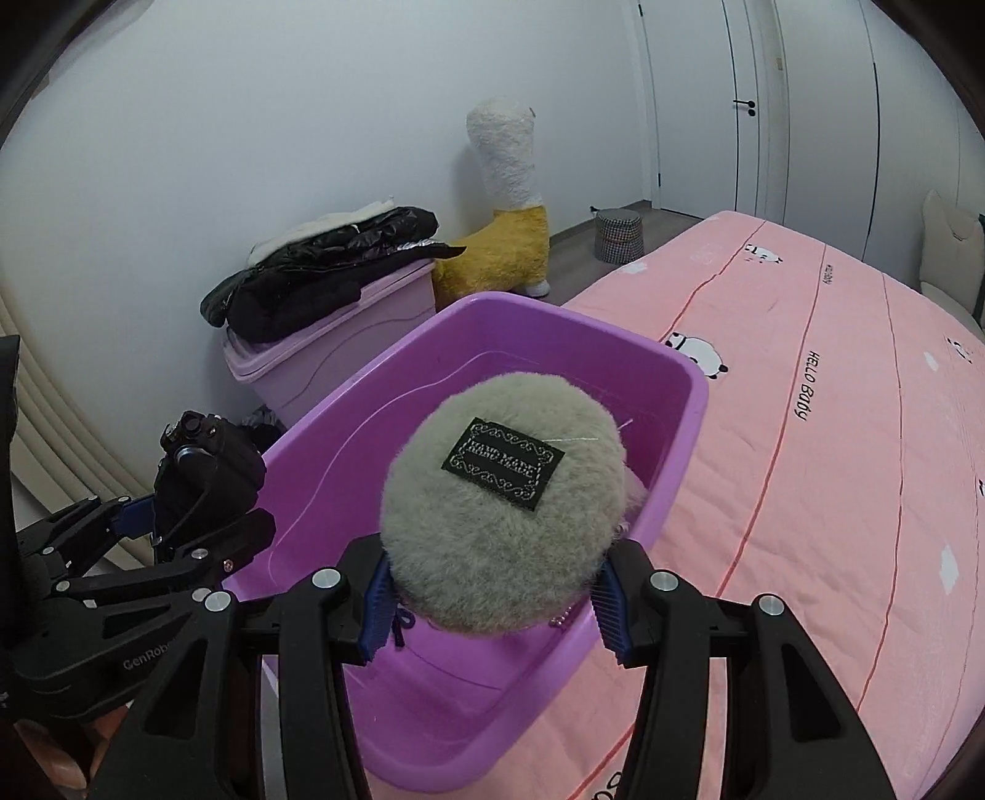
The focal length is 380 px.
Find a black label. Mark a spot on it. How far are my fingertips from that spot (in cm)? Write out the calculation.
Where the fingertips would meet: pixel (498, 524), depth ≈ 12.9 cm
Black label: pixel (503, 464), depth ≈ 9.4 cm
Forward = object depth - fingertip depth = 9.4 - 12.9 = -3.5 cm
Right of the fingertips ≈ 0.1 cm
Down from the fingertips ≈ -2.5 cm
Distance = √(forward² + right² + down²) = √((-3.5)² + 0.1² + (-2.5)²) = 4.3 cm
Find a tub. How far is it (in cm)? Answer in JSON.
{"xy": [684, 394], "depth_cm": 27.3}
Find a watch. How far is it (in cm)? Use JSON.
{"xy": [207, 474], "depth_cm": 12.3}
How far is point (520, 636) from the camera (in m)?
0.317
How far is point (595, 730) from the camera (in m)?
0.243
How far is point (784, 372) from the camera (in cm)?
48.5
